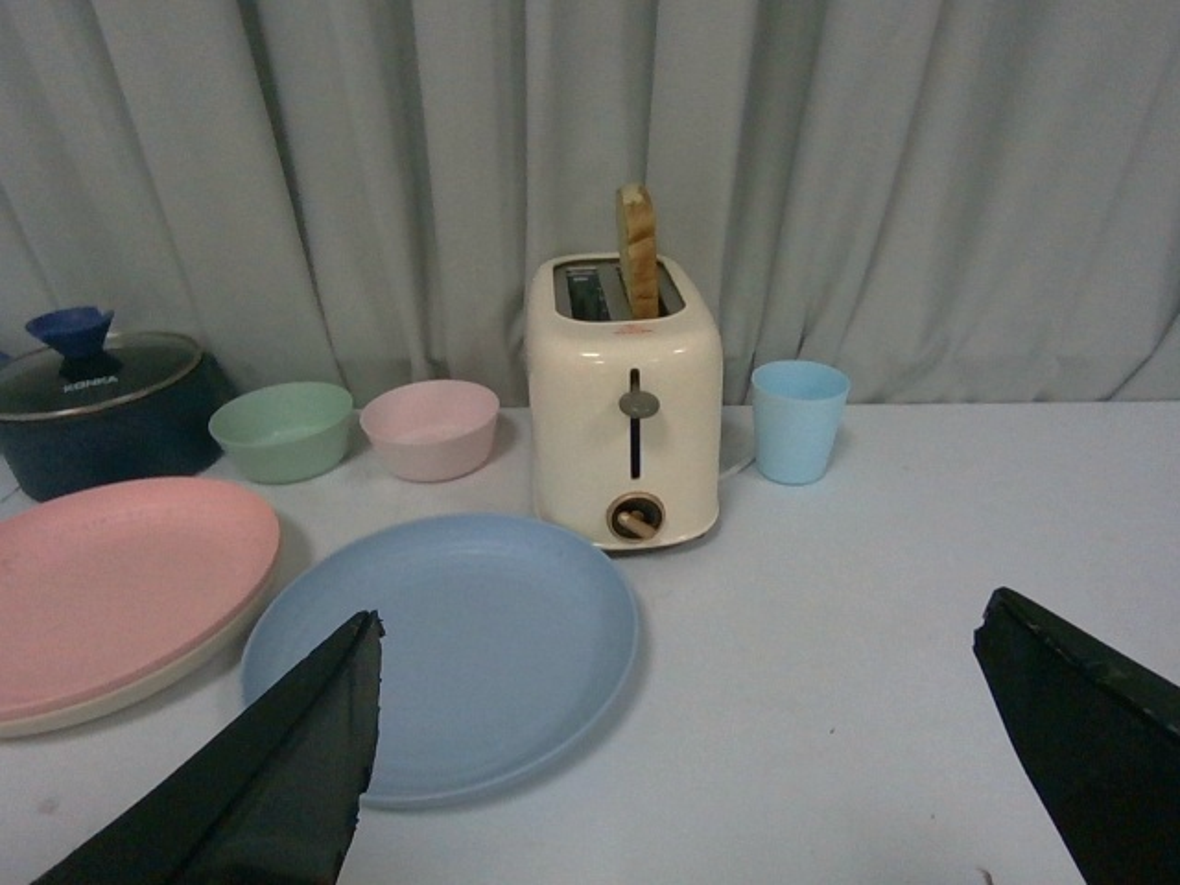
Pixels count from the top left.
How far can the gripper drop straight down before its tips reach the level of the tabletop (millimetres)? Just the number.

266

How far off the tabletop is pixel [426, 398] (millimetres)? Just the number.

33

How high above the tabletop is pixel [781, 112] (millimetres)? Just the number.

267

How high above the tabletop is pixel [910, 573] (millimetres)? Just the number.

0

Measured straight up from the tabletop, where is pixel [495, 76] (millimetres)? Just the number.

299

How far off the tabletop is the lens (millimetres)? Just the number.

337

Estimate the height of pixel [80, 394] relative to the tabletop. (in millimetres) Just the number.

91

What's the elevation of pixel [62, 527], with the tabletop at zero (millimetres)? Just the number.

17

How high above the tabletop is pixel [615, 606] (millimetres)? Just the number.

19

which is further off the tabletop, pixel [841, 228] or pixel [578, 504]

pixel [841, 228]

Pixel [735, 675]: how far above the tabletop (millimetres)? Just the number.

0

